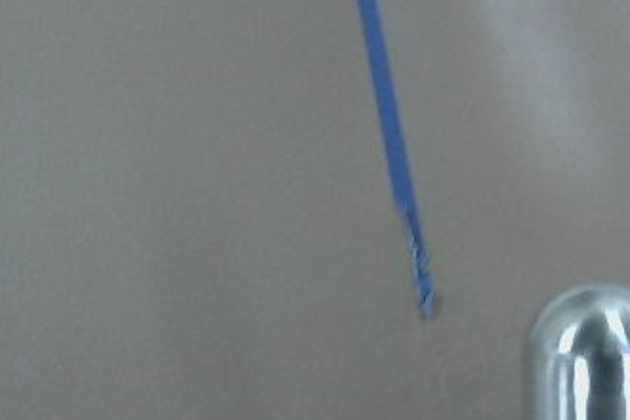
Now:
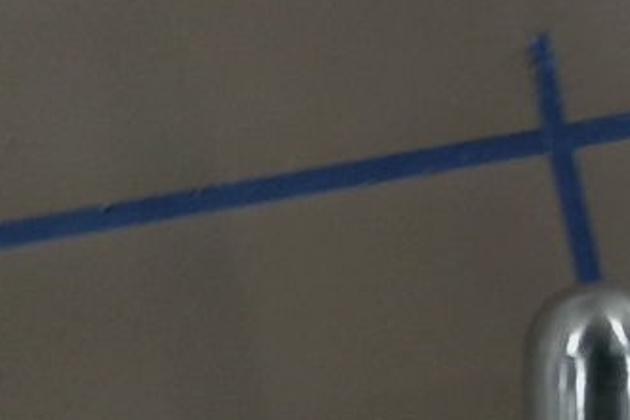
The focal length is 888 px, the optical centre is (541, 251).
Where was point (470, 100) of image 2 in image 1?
out of view
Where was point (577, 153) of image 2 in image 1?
out of view
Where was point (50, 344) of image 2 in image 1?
out of view
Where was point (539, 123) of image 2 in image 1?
out of view
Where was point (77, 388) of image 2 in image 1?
out of view
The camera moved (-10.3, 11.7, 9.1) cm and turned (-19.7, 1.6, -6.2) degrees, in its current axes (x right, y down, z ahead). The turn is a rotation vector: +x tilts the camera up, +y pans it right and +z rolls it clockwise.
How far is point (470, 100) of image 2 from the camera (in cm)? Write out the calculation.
Match in image 1: out of view, so can't triangulate
Depth by eye ~ 32.1 cm
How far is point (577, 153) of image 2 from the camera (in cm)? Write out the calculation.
Match in image 1: out of view, so can't triangulate
Depth by eye ~ 32.3 cm
